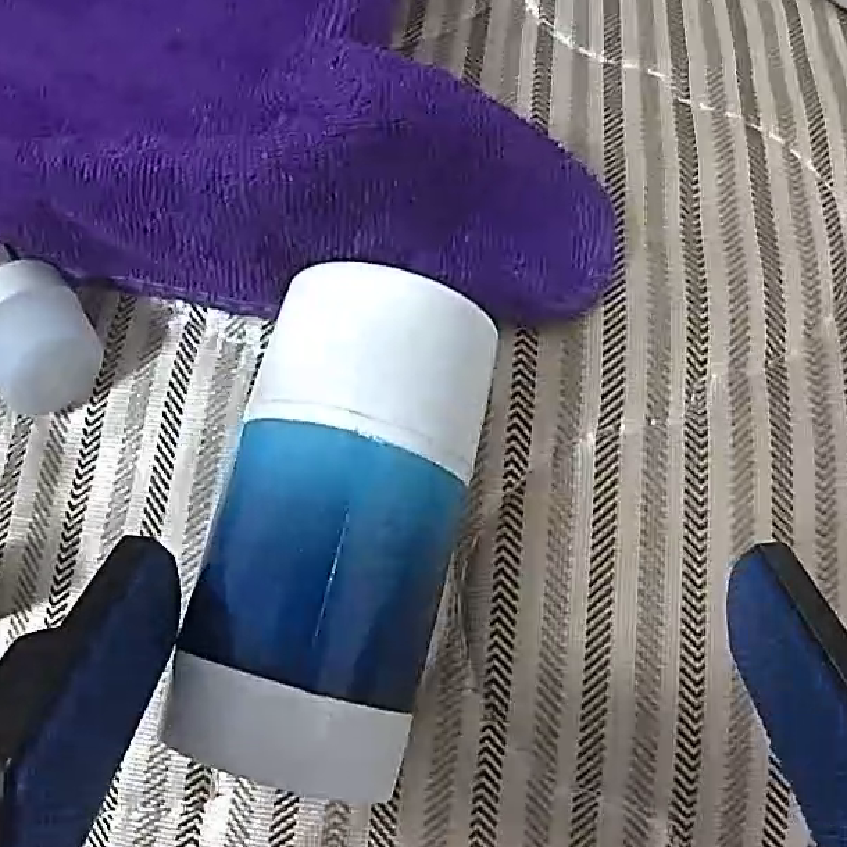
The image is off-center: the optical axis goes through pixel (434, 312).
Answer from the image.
Input: where is the blue-and-white tube relative to the camera? answer as x, y, z in cm, using x right, y down, z forward.
Output: (-1.5, 2.6, 10.9)
